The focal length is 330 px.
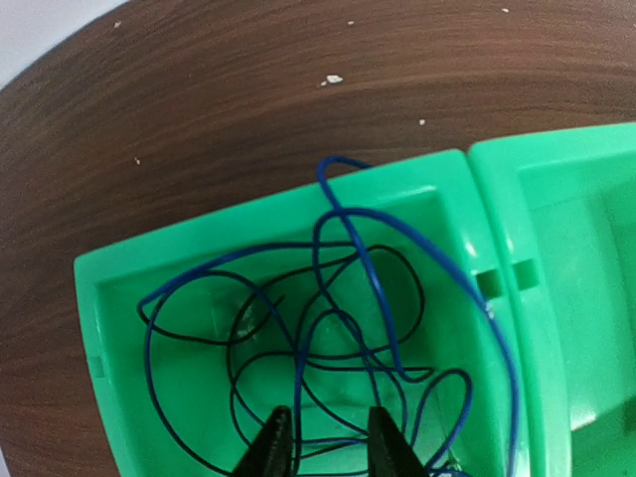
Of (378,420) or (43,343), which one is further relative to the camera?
(43,343)

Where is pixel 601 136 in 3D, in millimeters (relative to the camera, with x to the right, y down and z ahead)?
(82, -33, 72)

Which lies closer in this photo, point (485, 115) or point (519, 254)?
point (519, 254)

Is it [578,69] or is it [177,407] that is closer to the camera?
[177,407]

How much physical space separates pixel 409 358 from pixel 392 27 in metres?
0.19

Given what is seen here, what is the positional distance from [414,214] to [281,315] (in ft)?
0.29

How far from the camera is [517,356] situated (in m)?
0.07

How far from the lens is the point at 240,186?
0.551ft

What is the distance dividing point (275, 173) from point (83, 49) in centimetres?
24.2

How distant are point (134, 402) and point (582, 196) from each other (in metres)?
0.21

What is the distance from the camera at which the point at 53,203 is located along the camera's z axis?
7.30 inches

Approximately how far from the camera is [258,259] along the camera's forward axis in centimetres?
10.6

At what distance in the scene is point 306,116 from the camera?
0.17 m

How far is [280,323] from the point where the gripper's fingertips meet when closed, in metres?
0.07

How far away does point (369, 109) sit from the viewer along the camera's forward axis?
16.6 cm

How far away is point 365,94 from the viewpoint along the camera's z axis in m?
0.17

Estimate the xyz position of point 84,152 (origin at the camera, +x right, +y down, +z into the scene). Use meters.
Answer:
(-0.170, -0.068, 0.187)

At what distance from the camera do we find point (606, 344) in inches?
5.15

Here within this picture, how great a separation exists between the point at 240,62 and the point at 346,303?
156mm

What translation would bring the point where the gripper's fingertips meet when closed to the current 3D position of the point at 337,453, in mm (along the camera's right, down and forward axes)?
(4, 46, 48)

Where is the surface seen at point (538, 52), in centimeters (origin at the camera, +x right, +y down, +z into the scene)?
(13.7, -12.7, 16.1)

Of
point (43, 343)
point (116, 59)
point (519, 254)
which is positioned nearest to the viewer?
point (519, 254)

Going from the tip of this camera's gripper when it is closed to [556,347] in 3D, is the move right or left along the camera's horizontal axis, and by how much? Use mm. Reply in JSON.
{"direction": "right", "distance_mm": 56}

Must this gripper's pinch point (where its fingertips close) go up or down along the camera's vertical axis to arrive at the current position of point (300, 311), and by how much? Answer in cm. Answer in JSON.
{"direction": "up", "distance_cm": 2.4}

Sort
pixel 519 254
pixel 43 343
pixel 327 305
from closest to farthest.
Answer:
pixel 519 254 → pixel 327 305 → pixel 43 343

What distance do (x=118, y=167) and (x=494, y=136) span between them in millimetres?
223

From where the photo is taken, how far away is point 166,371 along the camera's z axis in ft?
0.35
